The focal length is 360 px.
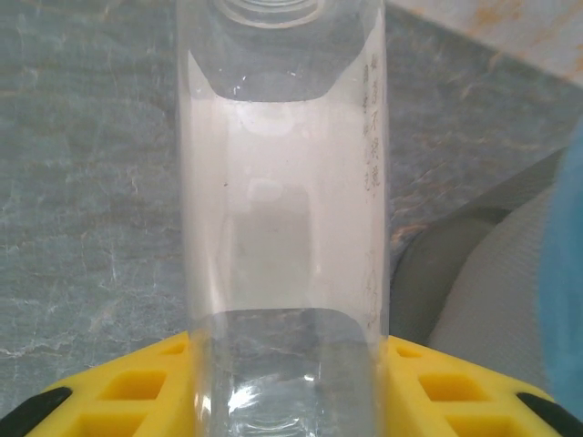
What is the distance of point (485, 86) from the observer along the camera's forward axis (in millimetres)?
407

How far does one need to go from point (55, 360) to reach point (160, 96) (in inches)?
8.41

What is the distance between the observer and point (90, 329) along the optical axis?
0.785 feet

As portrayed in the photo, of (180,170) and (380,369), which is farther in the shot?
(180,170)

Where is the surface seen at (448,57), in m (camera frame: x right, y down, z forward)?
(0.184, -0.184, 0.405)

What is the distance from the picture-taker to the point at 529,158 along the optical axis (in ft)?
1.28

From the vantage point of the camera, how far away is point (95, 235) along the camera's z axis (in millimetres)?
257

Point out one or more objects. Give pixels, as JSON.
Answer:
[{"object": "clear bottle", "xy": [282, 208]}]

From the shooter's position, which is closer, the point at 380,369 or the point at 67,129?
the point at 380,369

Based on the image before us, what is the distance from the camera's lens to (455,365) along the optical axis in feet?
0.23

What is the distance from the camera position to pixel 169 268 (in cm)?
26.3

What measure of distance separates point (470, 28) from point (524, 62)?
0.08m

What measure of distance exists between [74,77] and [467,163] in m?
0.37

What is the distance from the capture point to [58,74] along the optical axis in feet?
0.94

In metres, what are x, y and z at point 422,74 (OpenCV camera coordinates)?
(0.147, -0.158, 0.387)

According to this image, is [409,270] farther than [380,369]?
Yes

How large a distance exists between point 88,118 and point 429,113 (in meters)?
0.32

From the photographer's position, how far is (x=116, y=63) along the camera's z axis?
301mm
